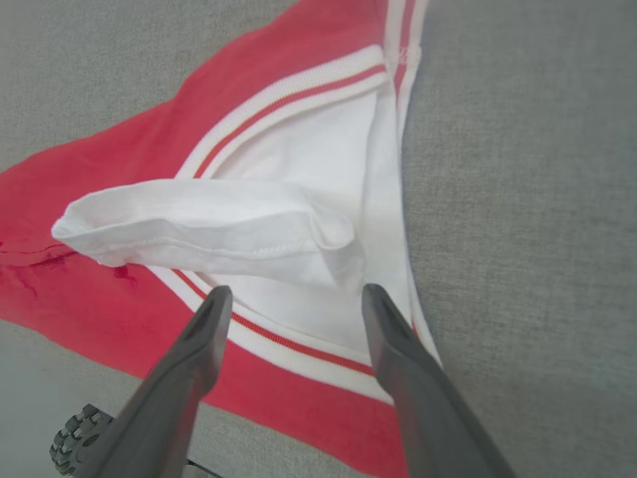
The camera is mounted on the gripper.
[request] Work out how far the loose white sleeve located at [212, 223] is from the camera's viewpoint. (in inches)
[reply] Approximately 4.8 inches.
[request] Range to point [251, 66]? (in inches)
[reply] Somewhere near 5.2 inches.
[request] Point [606, 315]: more than 9 inches from the lens or not? Yes or no?
[reply] No.
[request] Looking at this photo, what's the depth of point [194, 392]? (in inches)
[reply] It's about 2.8 inches away.
[request] What's the distance to point [24, 342] from the camera position? (in inches)
[reply] I'd say 9.4 inches.
